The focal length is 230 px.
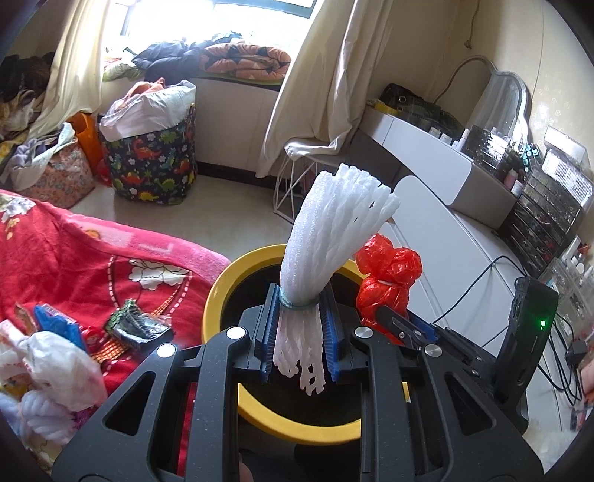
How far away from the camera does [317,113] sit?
1.04m

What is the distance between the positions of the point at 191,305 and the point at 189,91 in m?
1.07

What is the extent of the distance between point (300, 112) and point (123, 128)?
852mm

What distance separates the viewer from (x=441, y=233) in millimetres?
488

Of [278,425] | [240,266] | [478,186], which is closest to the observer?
[278,425]

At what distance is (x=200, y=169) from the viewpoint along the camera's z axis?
4.311ft

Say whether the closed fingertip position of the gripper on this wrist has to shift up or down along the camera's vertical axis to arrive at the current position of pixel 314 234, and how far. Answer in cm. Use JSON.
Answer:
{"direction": "up", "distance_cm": 3.5}

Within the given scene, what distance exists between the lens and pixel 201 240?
968 millimetres

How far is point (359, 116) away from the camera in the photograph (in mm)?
1037

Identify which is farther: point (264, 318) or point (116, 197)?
point (116, 197)

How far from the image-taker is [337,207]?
0.10 metres

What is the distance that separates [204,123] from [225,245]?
0.74 metres

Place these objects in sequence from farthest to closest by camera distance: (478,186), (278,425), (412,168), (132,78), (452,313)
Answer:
(132,78), (412,168), (478,186), (452,313), (278,425)

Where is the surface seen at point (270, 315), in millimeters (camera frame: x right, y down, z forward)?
(-12, 34, 93)

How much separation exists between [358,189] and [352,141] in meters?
1.27

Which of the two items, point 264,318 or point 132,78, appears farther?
point 132,78

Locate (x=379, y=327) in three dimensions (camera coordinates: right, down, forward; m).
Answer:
(0.076, 0.084, 0.188)

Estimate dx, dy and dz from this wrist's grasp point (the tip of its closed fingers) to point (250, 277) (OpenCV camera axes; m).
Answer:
(-0.060, 0.018, 0.150)

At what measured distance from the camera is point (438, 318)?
39.4 centimetres

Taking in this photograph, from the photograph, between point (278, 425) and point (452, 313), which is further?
point (452, 313)

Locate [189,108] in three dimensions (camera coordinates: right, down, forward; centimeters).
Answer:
(-51.4, -61.0, 87.9)

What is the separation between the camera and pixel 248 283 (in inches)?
11.03

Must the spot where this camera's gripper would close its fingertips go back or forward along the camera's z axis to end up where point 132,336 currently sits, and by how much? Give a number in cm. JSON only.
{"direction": "forward", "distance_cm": 2.5}

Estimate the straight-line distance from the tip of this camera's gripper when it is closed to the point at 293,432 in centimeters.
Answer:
12.5

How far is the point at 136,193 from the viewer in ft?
3.06

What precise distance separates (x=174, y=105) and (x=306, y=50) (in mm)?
659

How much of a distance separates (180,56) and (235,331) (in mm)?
1415
